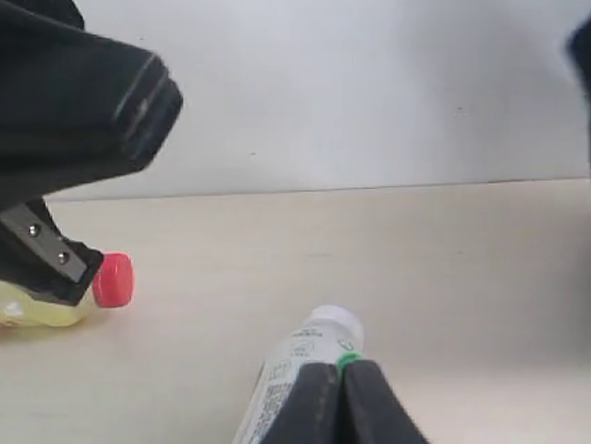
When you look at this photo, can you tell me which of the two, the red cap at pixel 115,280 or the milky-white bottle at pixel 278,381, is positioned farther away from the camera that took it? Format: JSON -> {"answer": "red cap"}
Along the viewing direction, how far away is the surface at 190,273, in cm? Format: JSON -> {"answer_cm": 58.2}
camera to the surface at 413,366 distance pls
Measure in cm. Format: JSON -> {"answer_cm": 44.6}
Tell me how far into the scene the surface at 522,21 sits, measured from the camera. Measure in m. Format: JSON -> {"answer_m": 0.610}
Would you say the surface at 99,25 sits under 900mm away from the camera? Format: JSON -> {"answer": true}
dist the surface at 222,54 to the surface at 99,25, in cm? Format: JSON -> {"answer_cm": 11.5}
